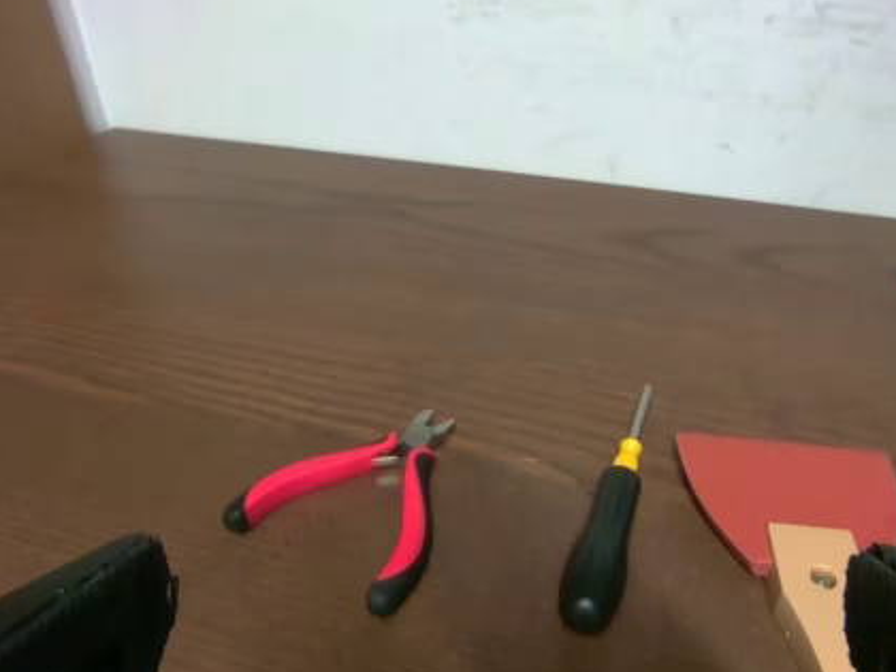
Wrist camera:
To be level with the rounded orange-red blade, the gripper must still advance 176 millimetres.
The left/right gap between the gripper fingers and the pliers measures 83 millimetres to the left.
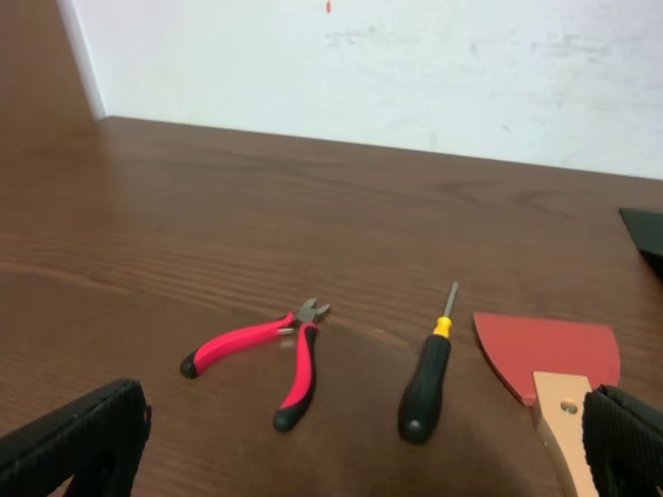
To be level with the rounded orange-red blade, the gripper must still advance 176 millimetres.
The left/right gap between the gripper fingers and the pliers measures 83 millimetres to the left.
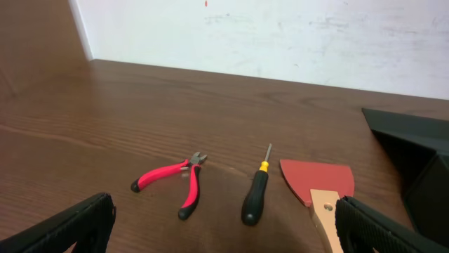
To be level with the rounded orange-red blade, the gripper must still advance 175 millimetres.
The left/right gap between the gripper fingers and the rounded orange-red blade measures 109 millimetres to the right.
